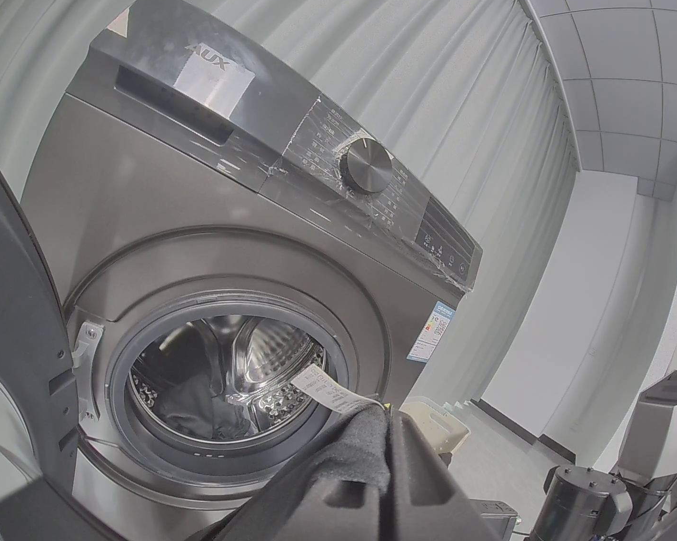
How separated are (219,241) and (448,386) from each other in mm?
1872

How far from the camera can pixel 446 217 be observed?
340mm

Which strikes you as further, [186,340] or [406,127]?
[406,127]

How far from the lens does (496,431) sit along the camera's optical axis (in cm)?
157.8

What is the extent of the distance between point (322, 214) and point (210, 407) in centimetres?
42.8

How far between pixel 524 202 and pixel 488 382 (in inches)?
68.24

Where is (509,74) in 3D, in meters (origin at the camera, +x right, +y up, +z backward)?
(0.978, 1.225, -1.038)

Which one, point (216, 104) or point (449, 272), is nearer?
point (216, 104)

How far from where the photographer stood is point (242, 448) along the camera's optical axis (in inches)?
14.37

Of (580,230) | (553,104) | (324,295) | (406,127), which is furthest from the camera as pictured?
(580,230)

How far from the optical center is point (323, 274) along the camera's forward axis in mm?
285

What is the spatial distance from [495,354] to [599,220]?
1798mm

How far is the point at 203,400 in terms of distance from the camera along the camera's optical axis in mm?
420

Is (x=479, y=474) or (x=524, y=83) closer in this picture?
(x=479, y=474)

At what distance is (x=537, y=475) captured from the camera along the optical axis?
1.005m

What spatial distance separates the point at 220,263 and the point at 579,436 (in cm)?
287.2

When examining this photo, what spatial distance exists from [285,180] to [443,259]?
242 millimetres

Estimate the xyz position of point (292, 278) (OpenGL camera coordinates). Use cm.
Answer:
(-5.1, -0.9, -27.2)

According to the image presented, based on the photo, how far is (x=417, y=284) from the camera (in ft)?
1.122

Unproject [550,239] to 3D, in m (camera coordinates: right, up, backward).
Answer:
(2.049, 0.333, -1.872)

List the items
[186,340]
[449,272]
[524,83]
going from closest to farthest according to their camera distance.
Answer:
[449,272] → [186,340] → [524,83]

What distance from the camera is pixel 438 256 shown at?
0.336 meters

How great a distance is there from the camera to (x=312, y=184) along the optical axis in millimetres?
236
